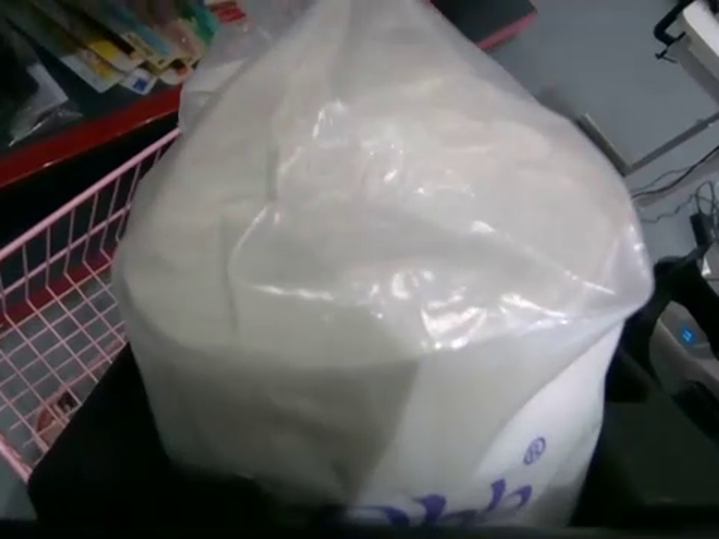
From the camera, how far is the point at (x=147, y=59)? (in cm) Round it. Estimated at 79 cm.
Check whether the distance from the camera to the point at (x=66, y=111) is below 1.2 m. yes
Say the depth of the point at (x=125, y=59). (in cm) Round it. Looks like 77 cm.
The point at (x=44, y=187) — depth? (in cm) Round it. 74 cm, roughly.
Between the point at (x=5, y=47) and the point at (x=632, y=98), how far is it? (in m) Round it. Looks like 2.54 m.
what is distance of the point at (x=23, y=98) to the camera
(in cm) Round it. Depth: 67 cm.
